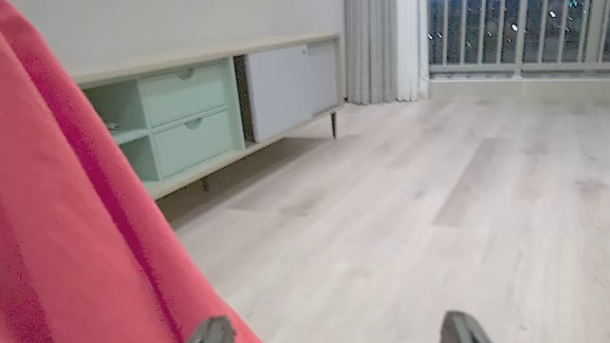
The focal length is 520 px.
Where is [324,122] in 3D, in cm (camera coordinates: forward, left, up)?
(345.0, -12.6, 29.8)

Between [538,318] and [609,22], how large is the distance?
338.7cm

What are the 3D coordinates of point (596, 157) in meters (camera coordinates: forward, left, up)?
(2.270, -1.275, 0.059)

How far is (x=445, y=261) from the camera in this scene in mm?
1416

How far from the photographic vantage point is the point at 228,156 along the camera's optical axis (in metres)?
1.944

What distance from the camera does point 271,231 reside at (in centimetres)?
172.2

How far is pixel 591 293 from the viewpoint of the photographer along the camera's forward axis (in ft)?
3.882

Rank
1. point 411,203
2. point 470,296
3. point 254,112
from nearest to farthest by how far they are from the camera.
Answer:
1. point 470,296
2. point 411,203
3. point 254,112

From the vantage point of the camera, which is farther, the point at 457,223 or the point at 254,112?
the point at 254,112

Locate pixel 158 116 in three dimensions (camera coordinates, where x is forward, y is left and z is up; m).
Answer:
(1.659, 0.441, 0.159)

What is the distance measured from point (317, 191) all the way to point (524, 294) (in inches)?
40.52

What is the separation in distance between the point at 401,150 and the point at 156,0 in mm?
1262

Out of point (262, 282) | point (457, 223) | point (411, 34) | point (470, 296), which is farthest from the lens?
point (411, 34)

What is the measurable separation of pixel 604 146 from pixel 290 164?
1.472 m

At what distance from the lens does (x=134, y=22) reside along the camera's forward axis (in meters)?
2.058

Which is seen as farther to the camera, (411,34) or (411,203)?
(411,34)

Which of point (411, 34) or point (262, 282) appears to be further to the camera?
point (411, 34)

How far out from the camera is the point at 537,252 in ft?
4.676

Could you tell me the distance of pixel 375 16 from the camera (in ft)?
12.595

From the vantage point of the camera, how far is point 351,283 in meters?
1.333

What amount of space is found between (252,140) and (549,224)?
1144 mm

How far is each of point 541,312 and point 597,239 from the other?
49.0 cm

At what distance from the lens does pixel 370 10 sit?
383.5 centimetres
